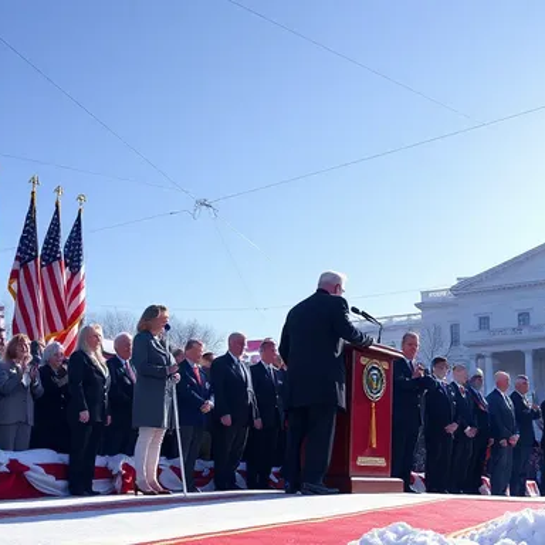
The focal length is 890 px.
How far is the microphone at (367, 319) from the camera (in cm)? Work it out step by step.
Opposite edges: (351, 306), (380, 342)
True size across the line of sight ~ 37.4 cm
Size in pixels = sqrt((380 - 351)**2 + (342 - 306)**2) = 46 px
Depth = focal length * true size / size in pixels = 890 * 37.4 / 46 = 723.6 cm
